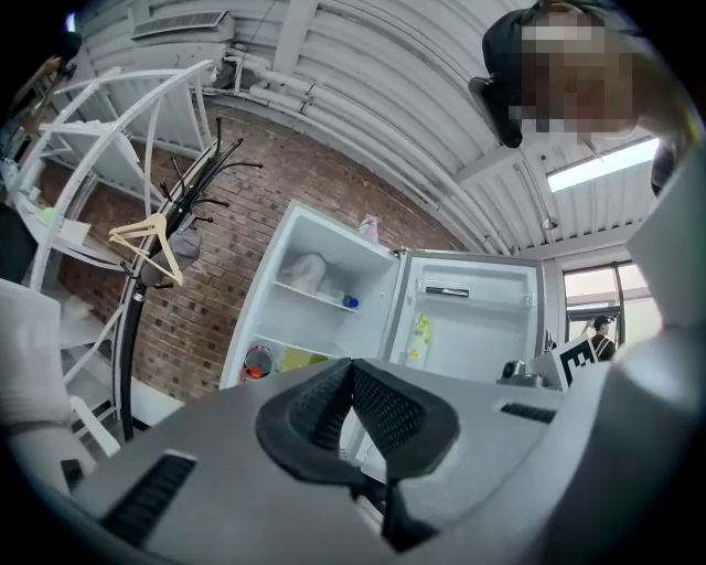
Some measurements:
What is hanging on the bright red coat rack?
The coat rack is black; a hanger and a cap.
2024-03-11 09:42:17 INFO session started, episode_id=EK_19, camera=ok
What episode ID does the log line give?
The log line gives the episode ID as EK_19.
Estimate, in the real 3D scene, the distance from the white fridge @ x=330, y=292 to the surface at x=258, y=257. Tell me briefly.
About 54.8 centimetres apart.
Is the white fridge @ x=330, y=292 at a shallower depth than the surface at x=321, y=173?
yes
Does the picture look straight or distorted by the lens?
It looks strongly distorted, with a curved wide-angle view and dark corners.
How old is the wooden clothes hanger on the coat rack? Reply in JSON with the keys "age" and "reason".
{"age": null, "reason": "can't tell the hanger's age from a photo"}
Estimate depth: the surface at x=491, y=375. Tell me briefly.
Close to 34.6 centimetres.
